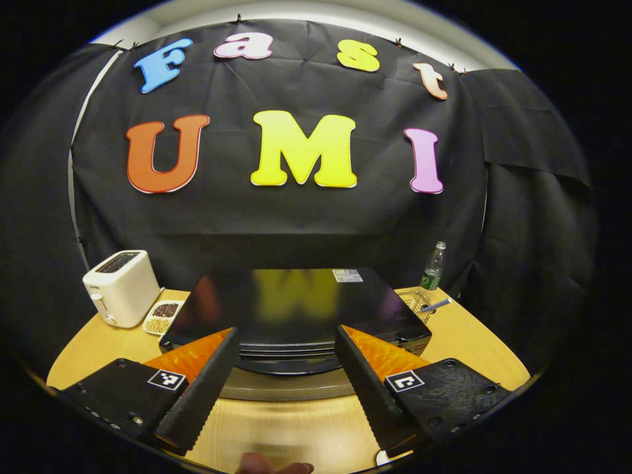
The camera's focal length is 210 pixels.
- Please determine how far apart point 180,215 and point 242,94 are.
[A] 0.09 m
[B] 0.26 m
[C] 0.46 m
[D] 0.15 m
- C
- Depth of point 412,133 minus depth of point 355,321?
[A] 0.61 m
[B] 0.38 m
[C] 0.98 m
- B
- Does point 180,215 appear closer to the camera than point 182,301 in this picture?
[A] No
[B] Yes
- A
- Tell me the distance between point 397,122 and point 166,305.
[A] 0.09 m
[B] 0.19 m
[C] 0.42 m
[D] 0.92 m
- D
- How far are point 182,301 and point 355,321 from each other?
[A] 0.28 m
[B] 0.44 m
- B
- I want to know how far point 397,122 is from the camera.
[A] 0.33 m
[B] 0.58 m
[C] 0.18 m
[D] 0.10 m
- B
